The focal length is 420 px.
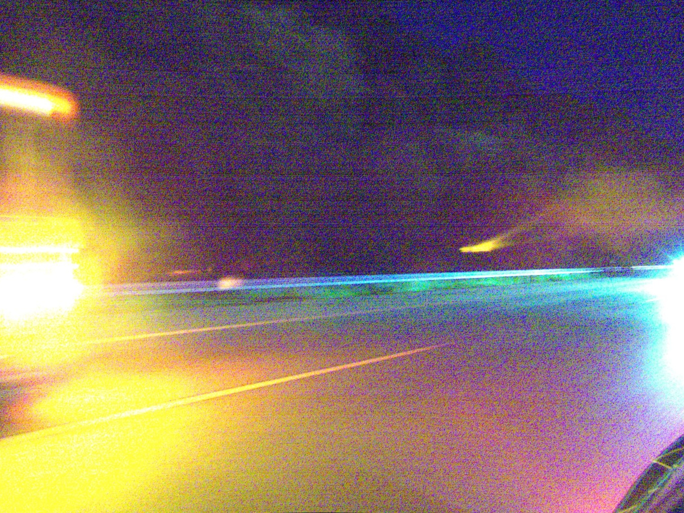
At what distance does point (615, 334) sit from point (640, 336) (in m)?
0.39

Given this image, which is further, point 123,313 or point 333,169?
point 333,169

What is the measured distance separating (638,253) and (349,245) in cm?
4596

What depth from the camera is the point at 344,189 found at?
22742mm

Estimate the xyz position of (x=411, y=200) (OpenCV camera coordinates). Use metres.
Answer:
(3.98, -3.16, 24.84)

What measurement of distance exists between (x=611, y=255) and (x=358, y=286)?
1327 inches

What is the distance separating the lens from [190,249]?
1464 cm

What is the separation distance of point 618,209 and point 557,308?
50.8 meters

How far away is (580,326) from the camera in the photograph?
934cm

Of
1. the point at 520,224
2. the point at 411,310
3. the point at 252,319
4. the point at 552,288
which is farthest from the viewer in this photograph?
the point at 520,224

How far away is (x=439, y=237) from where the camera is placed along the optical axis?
29.1m

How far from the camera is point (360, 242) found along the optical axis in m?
21.6

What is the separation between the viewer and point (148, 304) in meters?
12.2

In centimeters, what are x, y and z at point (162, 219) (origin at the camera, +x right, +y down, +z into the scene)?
(-638, -124, 1476)

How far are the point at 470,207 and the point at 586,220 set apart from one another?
517 inches

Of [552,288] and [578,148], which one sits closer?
[552,288]

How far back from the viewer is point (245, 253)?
16381mm

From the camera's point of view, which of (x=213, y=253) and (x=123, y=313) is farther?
(x=213, y=253)

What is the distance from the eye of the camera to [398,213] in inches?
958

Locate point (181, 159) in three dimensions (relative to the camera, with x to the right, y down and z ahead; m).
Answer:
(-7.40, -4.28, 19.13)

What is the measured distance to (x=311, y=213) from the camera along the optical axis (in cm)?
2134

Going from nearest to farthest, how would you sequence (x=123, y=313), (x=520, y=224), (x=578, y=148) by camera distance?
1. (x=123, y=313)
2. (x=520, y=224)
3. (x=578, y=148)

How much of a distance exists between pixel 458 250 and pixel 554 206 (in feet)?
72.4
